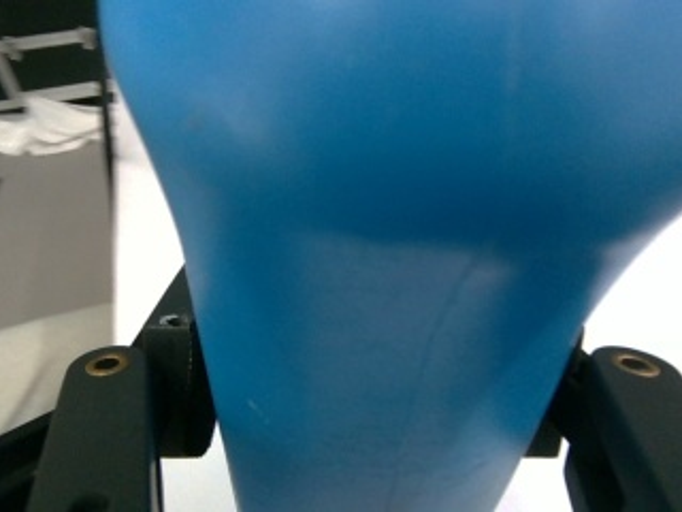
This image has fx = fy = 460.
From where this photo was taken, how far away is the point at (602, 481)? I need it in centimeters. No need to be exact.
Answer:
That's 7 centimeters.
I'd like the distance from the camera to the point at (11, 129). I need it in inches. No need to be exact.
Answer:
Maybe 63 inches.
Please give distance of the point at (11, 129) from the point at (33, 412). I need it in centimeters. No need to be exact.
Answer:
Around 165 centimeters.
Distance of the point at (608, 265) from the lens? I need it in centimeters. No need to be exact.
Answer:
Looks like 5 centimeters.
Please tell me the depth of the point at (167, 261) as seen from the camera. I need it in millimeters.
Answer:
The depth is 323 millimeters.
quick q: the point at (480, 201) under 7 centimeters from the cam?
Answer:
yep
